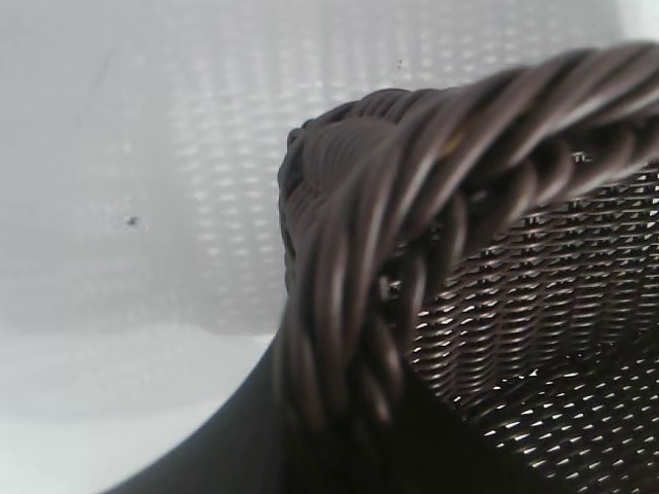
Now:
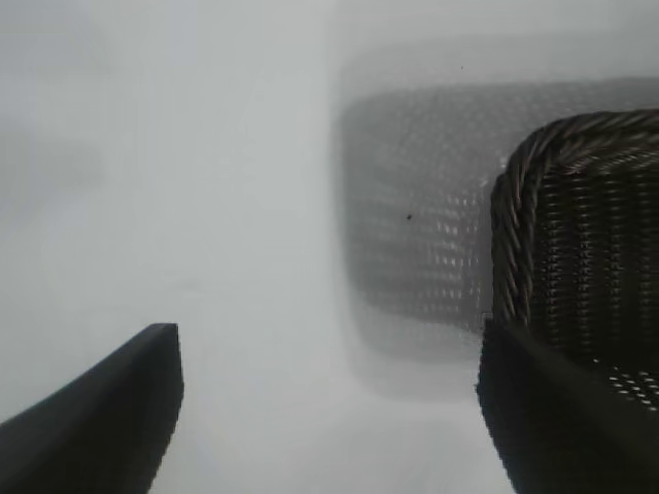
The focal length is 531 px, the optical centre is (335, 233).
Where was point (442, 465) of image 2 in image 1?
out of view
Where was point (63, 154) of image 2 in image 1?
out of view
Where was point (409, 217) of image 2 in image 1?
[133, 222]
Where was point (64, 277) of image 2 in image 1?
out of view
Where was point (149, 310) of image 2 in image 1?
out of view
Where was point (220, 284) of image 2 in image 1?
out of view
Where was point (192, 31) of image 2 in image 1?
out of view
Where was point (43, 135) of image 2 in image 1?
out of view
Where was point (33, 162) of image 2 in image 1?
out of view
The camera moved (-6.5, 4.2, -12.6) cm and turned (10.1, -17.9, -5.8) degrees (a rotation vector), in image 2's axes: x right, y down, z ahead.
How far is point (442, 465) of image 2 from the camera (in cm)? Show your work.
In image 1: out of view, so can't triangulate
Depth ≈ 38.0 cm
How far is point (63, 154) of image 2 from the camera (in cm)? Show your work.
In image 1: out of view, so can't triangulate
Depth ≈ 34.1 cm
